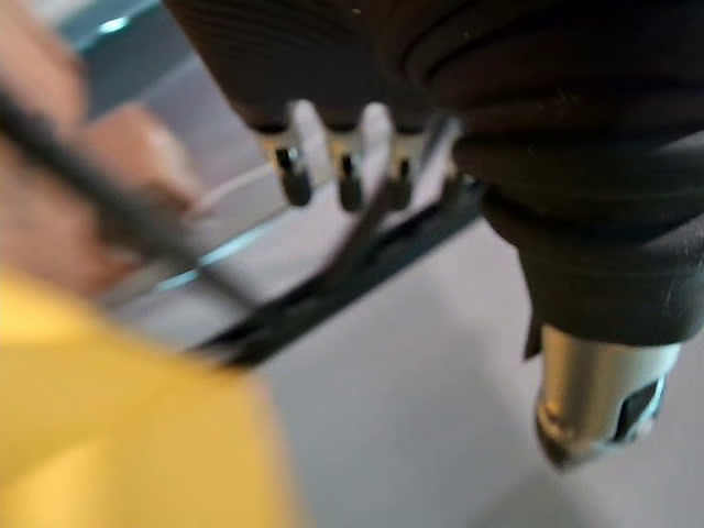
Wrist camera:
[INFO] the surface at 539,320 z distance from camera (cm): 10.9
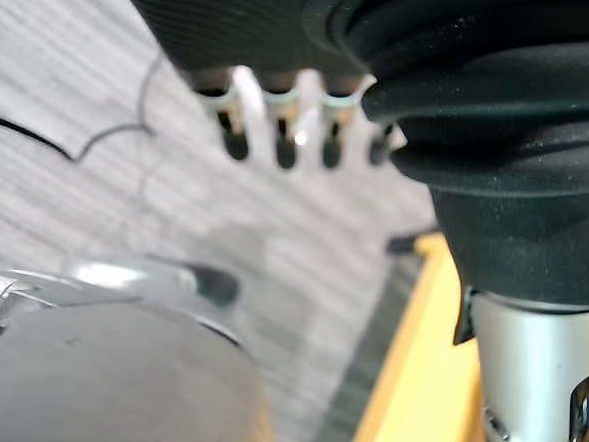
[INFO] the surface at 556,346 z distance from camera (cm): 6.1
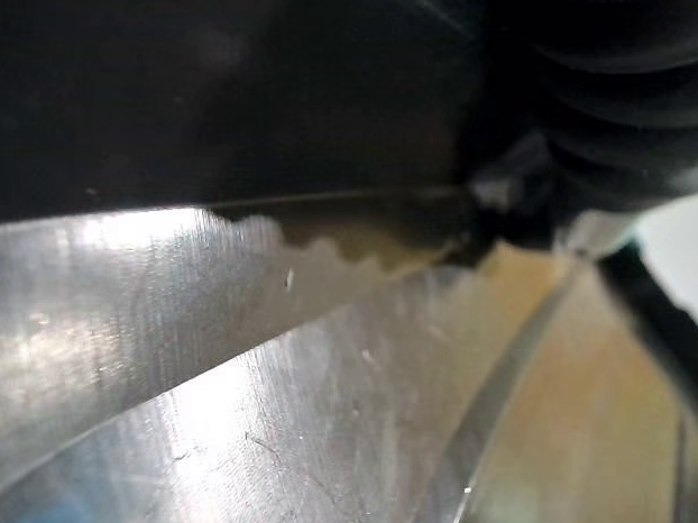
[INFO] the surface at 649,314 z distance from camera (cm): 12.7
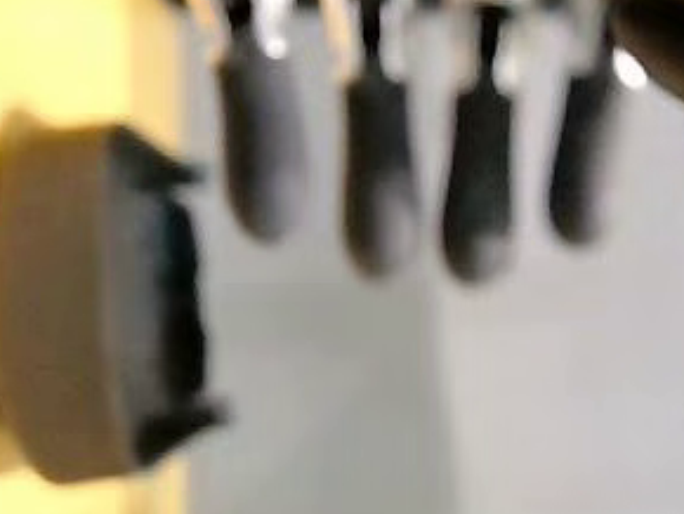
[INFO] the surface at 673,55 z distance from camera (cm): 6.8
